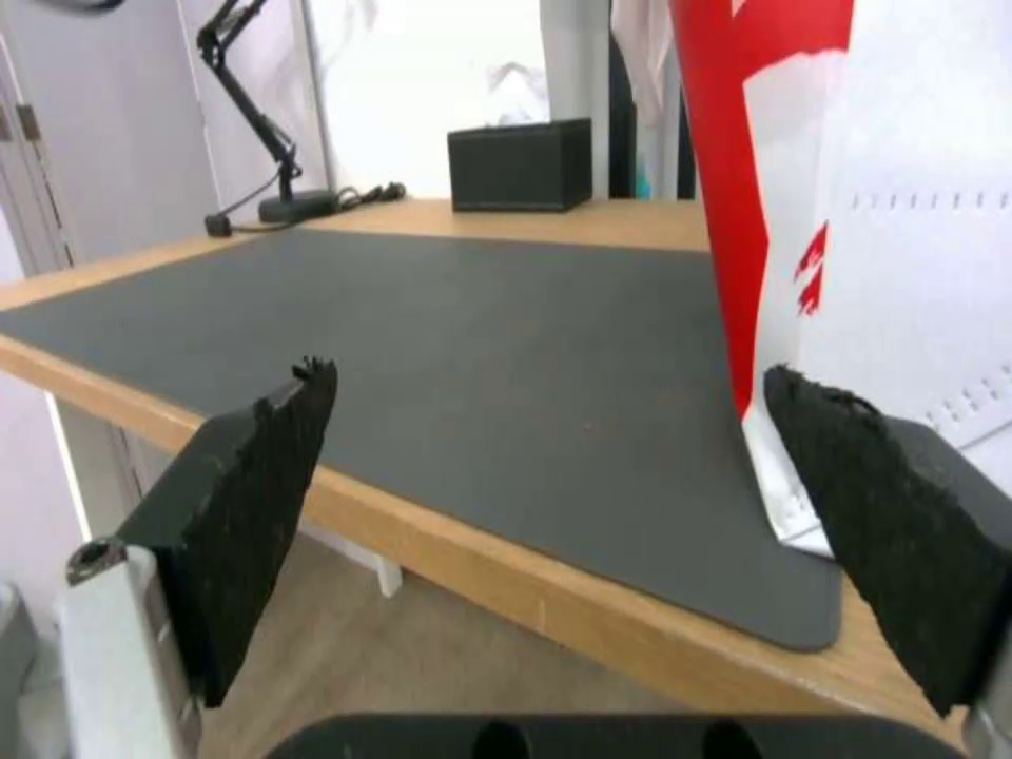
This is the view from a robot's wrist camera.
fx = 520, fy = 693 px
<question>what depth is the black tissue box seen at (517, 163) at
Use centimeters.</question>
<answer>78.4</answer>
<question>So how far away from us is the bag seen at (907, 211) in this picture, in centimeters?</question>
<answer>16.8</answer>
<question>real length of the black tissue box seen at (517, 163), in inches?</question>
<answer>9.0</answer>
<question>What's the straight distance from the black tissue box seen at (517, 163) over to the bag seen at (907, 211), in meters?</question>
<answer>0.659</answer>
